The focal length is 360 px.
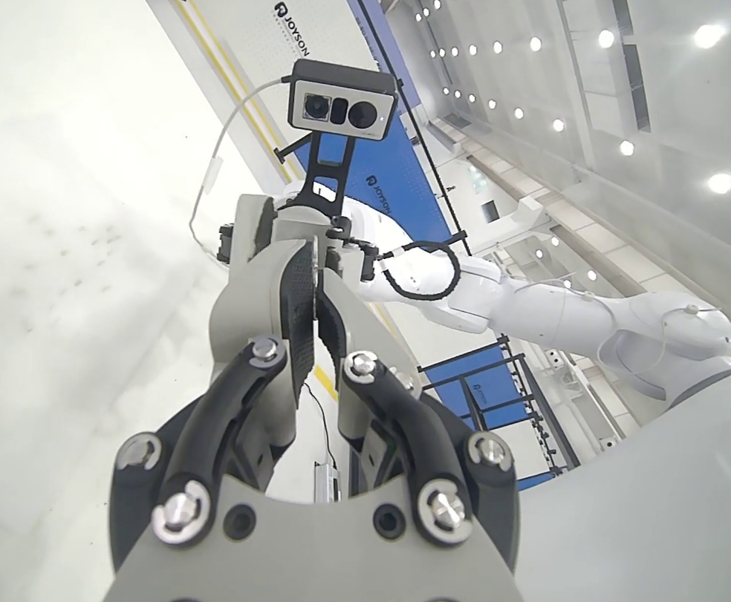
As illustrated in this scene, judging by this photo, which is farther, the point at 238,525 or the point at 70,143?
the point at 70,143

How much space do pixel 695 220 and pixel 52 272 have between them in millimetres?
8497

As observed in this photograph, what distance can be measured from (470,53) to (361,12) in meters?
7.750

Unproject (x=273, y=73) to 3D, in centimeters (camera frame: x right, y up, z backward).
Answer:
(-72.1, 180.0, -261.6)

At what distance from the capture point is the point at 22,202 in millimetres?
218

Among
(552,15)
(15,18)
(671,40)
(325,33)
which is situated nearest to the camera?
(15,18)

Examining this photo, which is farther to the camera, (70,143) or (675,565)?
(675,565)

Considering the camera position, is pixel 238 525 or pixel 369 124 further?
pixel 369 124

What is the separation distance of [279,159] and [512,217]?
19.328ft

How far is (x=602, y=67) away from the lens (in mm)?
6789

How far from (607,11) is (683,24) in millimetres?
1508

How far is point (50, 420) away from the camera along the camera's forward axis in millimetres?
200

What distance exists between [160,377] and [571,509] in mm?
426

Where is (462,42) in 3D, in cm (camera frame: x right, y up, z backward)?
(246.1, 647.1, -863.9)

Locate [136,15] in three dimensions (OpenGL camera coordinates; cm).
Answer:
(-33.2, 41.7, -44.1)

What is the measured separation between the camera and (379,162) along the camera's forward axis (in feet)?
10.235

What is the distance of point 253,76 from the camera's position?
2632 millimetres

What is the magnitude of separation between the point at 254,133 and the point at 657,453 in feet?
10.406

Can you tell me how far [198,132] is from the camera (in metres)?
0.515

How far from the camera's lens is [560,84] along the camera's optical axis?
7.269 m

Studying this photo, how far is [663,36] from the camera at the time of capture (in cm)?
563.3

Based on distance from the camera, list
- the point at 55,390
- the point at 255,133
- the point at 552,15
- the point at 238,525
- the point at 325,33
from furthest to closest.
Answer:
the point at 552,15
the point at 255,133
the point at 325,33
the point at 55,390
the point at 238,525

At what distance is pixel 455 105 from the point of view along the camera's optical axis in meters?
9.360
